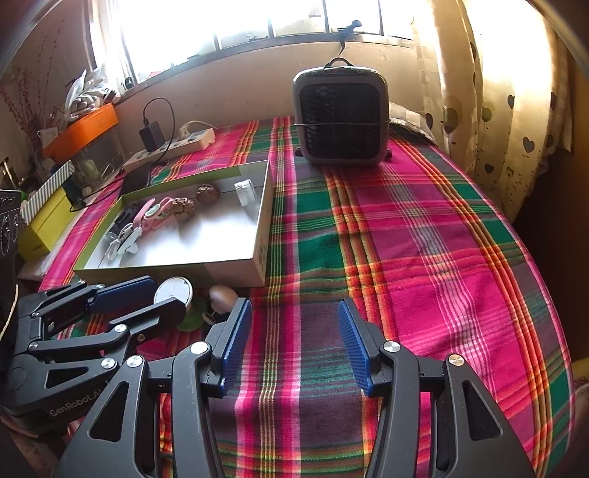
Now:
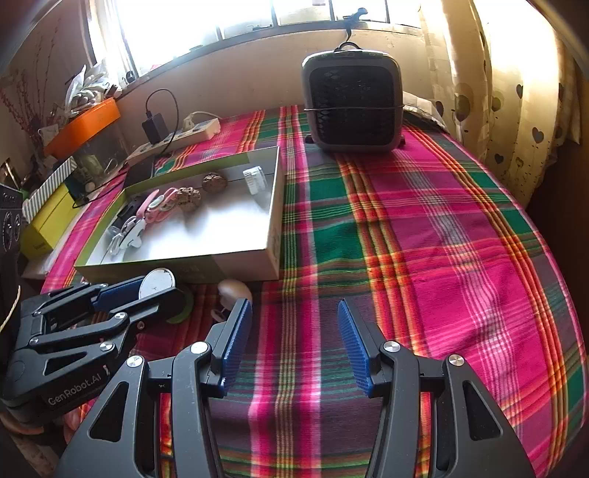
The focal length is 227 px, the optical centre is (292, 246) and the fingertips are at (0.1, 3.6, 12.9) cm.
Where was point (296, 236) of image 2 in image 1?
[282, 247]
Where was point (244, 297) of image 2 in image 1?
[239, 299]
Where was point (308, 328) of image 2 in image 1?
[290, 331]
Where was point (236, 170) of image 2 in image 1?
[228, 182]
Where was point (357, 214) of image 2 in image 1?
[339, 226]
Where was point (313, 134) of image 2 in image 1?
[302, 147]
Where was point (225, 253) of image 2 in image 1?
[216, 262]
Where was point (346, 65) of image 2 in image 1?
[335, 82]
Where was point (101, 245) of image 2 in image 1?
[99, 250]
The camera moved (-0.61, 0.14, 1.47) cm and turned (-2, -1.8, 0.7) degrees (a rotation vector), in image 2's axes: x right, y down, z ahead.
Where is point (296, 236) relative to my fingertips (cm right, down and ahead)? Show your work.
In image 1: (282, 247)
Lens distortion: small
With the camera's turn undone = (282, 247) rotated by (2, 1.8, -0.7) degrees = (289, 239)
Disparity in x = 289 - 296 = -7 px, too small to triangulate
Depth ≈ 18.6 cm
Right of the camera = (x - centre x) · depth / focal length = (296 - 292) · 18.6 / 227 = 0.3 cm
Down from the camera = (y - centre y) · depth / focal length = (236 - 246) · 18.6 / 227 = -0.8 cm
From the fingertips = (right, down, depth) - fingertips = (0.3, -0.8, 18.6) - (0.1, 3.6, 12.9) = (0.2, -4.4, 5.7) cm
Between the fingers? no
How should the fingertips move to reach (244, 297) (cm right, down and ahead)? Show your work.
In image 1: (239, 299)
Lens distortion: small
With the camera's turn undone = (239, 299) rotated by (2, 1.8, -0.7) degrees = (247, 291)
Disparity in y = 291 - 297 = -6 px, too small to triangulate
Depth ≈ 13.9 cm
Right of the camera ≈ -3.1 cm
Down from the camera ≈ 3.2 cm
From the fingertips = (right, down, depth) - fingertips = (-3.1, 3.2, 13.9) - (0.1, 3.6, 12.9) = (-3.2, -0.4, 1.0) cm
Between the fingers? maybe
